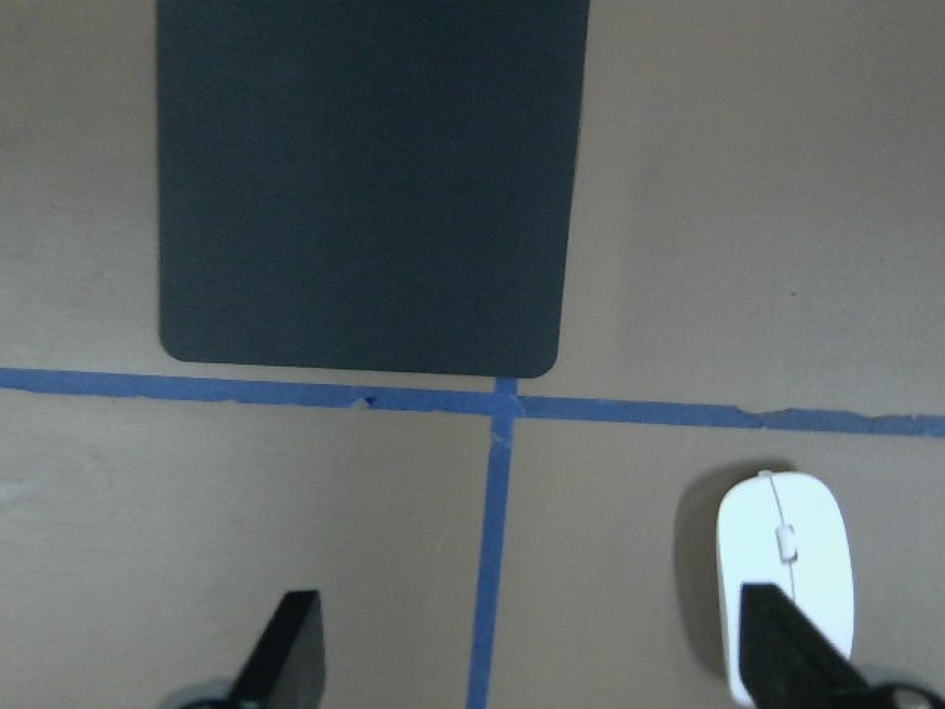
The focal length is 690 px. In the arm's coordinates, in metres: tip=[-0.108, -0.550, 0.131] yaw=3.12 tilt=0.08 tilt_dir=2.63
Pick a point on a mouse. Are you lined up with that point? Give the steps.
Mouse: pixel (783, 531)
Spot straight below the gripper: (483, 448)
Gap right in the picture ≈ 0.123 m
Gap up in the picture ≈ -0.034 m
Picture right, in the arm's axes = (cos(yaw), sin(yaw)) = (cos(3.12), sin(3.12)) = (-1.000, 0.022)
Picture up, in the arm's axes = (-sin(yaw), cos(yaw)) = (-0.022, -1.000)
Move = gap right * picture right + gap up * picture up = 0.123 * (-1.000, 0.022) + (-0.034) * (-0.022, -1.000) = (-0.122, 0.037) m
Target = tip + move = (-0.108, -0.550) + (-0.122, 0.037) = (-0.230, -0.513) m
Length of the move = sqrt((-0.122)^2 + 0.037^2) = 0.127 m
Lined up (within 0.02 m)? 0.127 >= 0.02, so no
